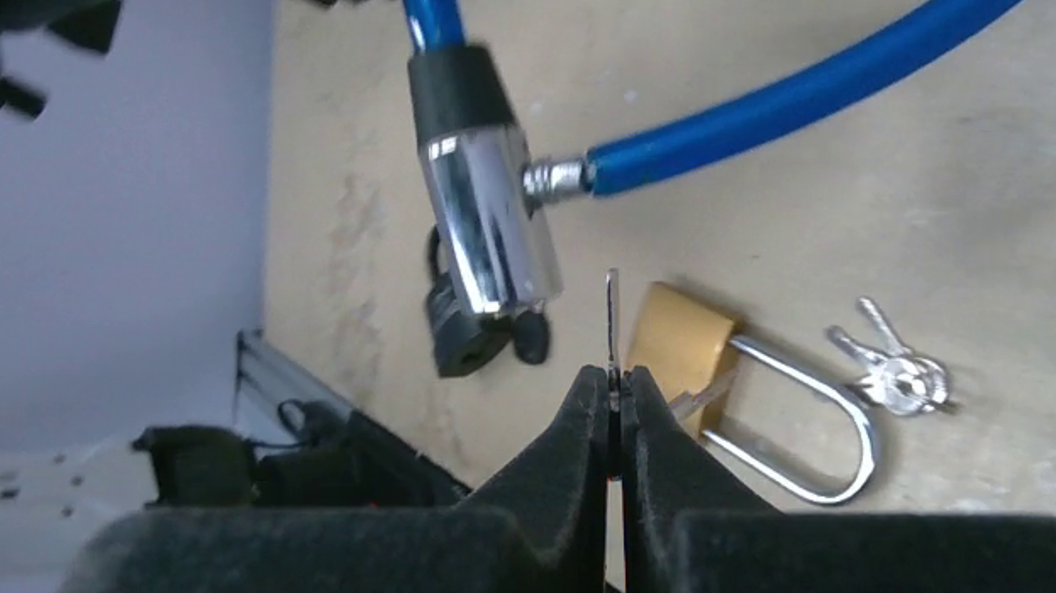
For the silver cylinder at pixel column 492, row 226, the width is 1 inch.
